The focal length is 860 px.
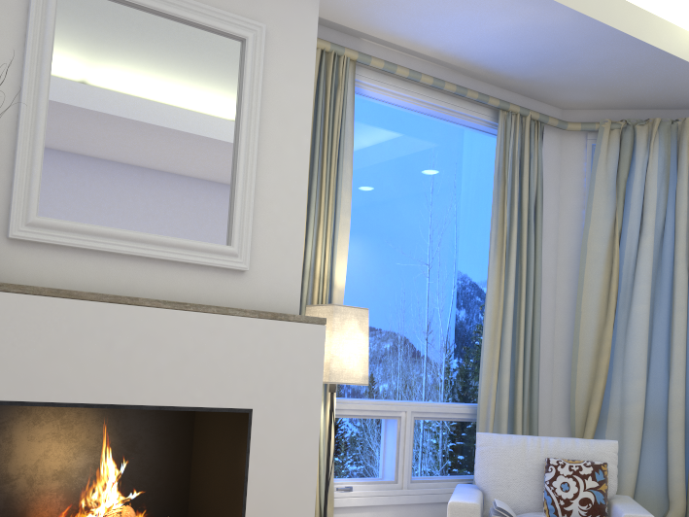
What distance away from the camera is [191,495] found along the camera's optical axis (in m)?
3.36

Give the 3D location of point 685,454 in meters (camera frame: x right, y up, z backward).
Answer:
(1.78, -1.02, -4.37)

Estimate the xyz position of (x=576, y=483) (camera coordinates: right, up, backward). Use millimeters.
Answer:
(985, -954, -3572)

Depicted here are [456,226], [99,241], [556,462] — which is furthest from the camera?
[456,226]

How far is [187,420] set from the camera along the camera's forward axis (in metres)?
3.40

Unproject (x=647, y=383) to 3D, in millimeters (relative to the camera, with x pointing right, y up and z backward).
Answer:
(1606, -661, -4476)

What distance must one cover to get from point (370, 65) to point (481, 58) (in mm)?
587

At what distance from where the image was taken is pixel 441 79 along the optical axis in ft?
14.3

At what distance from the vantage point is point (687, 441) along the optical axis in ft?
14.4

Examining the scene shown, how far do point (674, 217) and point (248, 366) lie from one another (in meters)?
2.65

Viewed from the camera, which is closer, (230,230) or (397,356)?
(230,230)

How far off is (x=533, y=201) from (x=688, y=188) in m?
0.83

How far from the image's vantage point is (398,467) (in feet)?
13.2

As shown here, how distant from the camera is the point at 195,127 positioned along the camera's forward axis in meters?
3.13

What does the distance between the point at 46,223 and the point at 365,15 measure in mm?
1763

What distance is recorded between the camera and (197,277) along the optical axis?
3096 mm

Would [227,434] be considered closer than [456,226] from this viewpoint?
Yes

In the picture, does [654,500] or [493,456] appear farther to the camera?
[654,500]

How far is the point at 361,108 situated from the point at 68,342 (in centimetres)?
199

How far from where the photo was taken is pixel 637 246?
4592mm

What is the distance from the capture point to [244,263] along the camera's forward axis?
3.18 meters

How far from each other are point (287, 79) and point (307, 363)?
3.62 ft

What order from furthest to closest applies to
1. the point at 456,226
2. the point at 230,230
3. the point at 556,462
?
the point at 456,226 > the point at 556,462 > the point at 230,230
